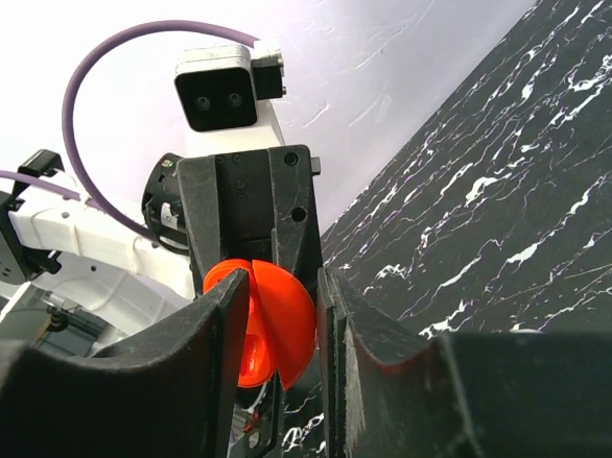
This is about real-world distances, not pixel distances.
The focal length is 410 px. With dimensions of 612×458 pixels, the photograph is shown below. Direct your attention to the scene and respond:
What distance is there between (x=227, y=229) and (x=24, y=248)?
277 millimetres

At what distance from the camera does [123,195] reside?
0.739 meters

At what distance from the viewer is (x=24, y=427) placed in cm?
3.0

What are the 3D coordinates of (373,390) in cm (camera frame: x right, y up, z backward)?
(0.8, -1.9, -4.8)

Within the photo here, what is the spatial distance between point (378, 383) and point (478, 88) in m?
0.629

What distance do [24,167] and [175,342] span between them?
0.387m

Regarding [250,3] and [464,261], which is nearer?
[464,261]

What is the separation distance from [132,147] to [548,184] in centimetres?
62.4

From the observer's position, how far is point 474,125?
0.536 meters

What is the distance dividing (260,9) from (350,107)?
207 millimetres

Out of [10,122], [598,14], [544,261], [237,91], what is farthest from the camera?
[10,122]

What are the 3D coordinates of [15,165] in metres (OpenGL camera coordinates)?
(-0.523, 0.115, -0.729)

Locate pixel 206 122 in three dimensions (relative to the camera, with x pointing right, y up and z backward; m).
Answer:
(-0.059, 0.063, -0.241)

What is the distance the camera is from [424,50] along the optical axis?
0.648 metres

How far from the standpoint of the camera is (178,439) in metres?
0.063

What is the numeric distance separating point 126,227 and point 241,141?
17.3 cm

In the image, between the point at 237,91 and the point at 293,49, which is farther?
the point at 293,49

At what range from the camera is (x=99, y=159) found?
0.710 m

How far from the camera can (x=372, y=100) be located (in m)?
0.685

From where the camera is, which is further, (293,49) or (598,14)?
(293,49)

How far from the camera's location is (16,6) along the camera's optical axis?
59.9 cm

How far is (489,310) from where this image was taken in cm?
34.3

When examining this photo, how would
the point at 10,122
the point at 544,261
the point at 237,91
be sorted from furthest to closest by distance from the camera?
the point at 10,122
the point at 544,261
the point at 237,91
